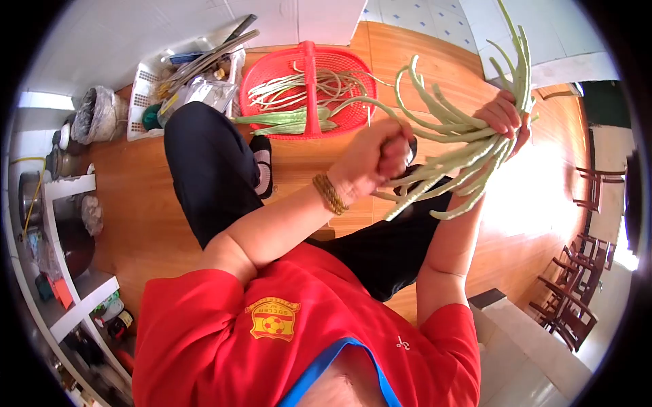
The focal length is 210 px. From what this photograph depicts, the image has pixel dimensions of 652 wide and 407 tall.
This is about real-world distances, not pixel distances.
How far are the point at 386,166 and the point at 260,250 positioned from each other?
0.204 metres

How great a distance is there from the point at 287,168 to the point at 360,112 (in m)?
0.317

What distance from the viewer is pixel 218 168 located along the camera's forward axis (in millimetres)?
303

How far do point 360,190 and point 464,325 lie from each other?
0.770ft

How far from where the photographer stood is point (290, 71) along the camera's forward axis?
62.3 cm

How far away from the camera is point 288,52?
546 mm

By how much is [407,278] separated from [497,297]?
3.773 ft

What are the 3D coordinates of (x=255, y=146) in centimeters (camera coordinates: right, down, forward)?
(-23.5, -19.9, 69.3)

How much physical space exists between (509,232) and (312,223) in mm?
1382

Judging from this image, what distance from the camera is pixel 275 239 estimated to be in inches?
10.98

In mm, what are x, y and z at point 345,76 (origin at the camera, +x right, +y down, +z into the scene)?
(79, -444, 632)

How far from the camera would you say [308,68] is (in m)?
0.417

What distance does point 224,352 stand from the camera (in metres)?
0.115

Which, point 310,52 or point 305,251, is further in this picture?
point 310,52

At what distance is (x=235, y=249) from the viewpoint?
0.254m

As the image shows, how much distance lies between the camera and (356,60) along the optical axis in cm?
55.5

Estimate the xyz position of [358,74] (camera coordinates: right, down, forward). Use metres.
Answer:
(0.122, -0.439, 0.608)

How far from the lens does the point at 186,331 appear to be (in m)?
0.113

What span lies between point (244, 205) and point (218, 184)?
0.066 m
